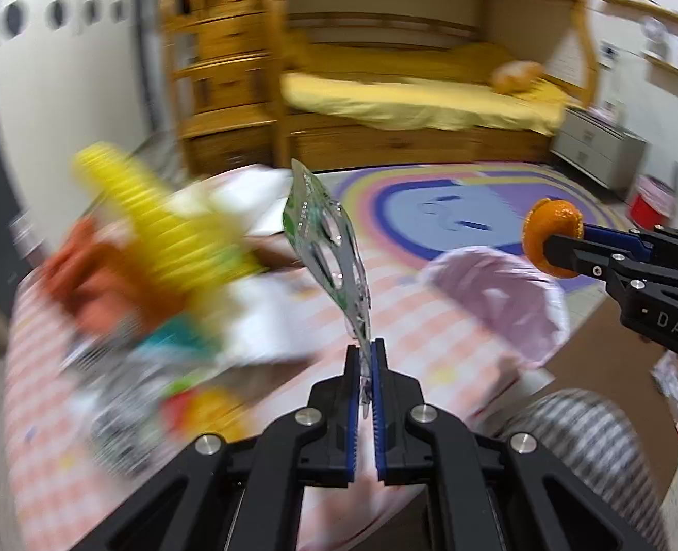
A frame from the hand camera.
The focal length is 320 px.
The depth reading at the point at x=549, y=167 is 1.53 metres.
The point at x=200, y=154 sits 1.30 metres from the camera.
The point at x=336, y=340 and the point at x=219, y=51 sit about 1.96 metres from each other.
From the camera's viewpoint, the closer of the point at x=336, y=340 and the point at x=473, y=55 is the point at x=336, y=340.
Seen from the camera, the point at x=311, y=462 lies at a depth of 0.06 metres.
